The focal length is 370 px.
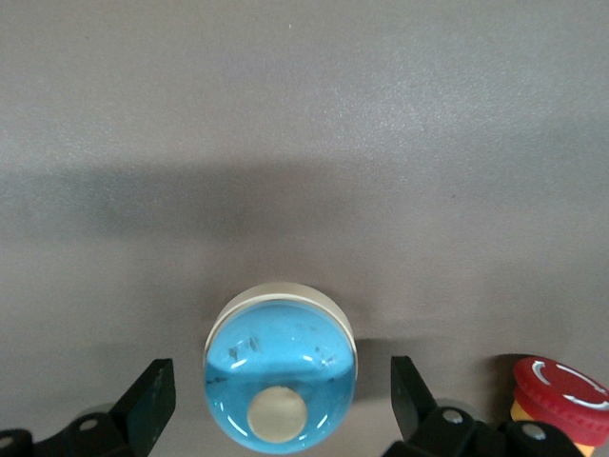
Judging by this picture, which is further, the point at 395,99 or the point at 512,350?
the point at 512,350

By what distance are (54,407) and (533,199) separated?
0.751 ft

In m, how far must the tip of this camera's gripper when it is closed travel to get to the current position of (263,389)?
0.041

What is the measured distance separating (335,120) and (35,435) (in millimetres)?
196

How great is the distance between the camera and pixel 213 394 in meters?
0.128

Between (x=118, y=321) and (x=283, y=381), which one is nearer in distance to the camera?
(x=283, y=381)

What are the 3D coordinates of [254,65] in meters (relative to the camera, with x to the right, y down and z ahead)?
(-0.020, -0.063, 0.139)

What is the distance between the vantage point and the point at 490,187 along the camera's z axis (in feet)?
0.487

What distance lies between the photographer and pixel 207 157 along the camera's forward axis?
146 mm

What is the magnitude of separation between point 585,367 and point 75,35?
253 mm

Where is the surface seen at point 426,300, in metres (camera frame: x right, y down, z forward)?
(0.052, 0.030, 0.158)

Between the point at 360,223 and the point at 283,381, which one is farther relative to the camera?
the point at 360,223

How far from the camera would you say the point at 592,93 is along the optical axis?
142 mm

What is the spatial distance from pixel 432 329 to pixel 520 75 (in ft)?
0.356

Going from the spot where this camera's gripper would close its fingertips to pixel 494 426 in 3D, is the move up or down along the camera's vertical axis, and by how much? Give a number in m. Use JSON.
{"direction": "down", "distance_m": 0.031}

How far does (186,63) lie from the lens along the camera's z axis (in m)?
0.139

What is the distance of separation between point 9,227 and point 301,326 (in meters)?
0.127

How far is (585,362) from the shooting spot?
0.164m

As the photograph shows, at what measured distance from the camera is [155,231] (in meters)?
0.151

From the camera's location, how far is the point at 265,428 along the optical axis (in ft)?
0.399

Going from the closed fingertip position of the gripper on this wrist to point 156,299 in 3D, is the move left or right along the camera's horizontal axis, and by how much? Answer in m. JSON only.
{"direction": "left", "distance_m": 0.053}

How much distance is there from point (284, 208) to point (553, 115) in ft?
0.369

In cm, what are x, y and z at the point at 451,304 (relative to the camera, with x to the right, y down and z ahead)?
(6.2, 3.2, 15.8)

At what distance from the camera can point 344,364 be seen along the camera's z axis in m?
0.132

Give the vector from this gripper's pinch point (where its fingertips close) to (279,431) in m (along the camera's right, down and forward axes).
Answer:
(0.002, 0.007, -0.042)
